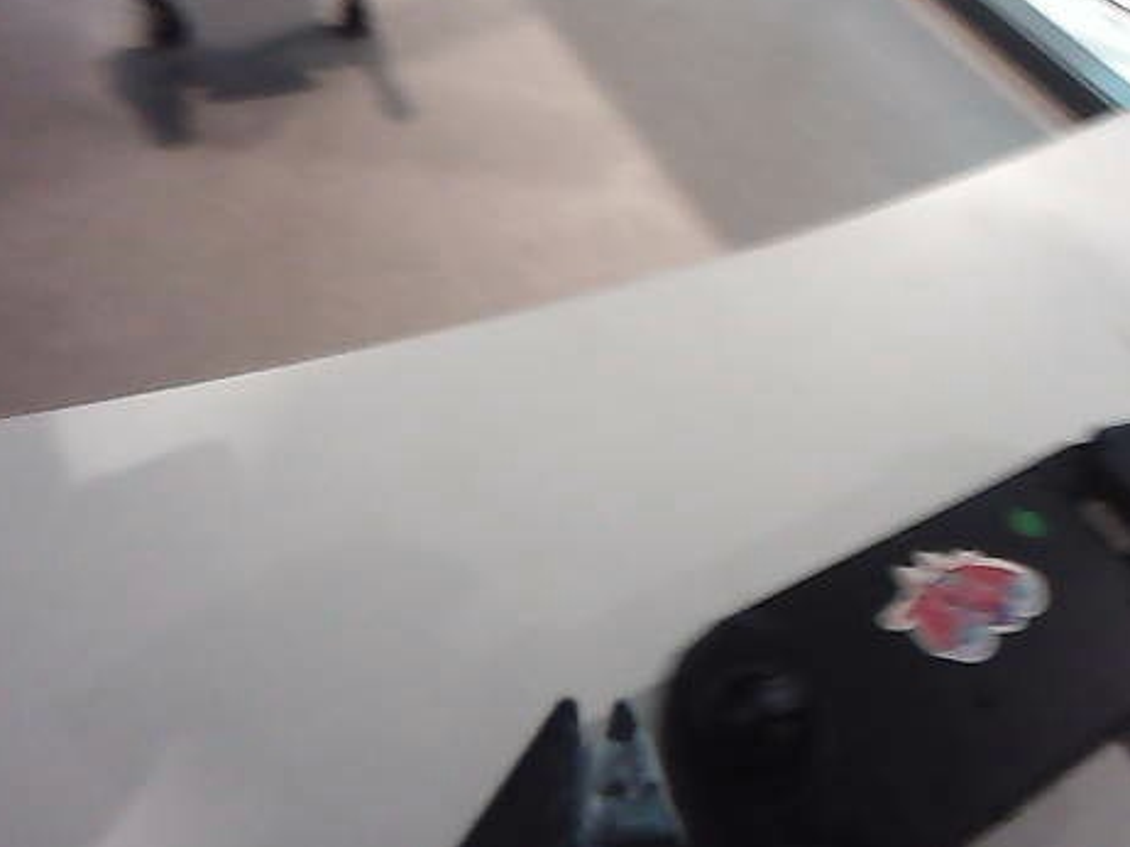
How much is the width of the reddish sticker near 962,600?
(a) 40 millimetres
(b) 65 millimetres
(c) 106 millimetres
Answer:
a
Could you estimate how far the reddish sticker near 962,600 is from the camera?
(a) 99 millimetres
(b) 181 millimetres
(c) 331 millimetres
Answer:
c
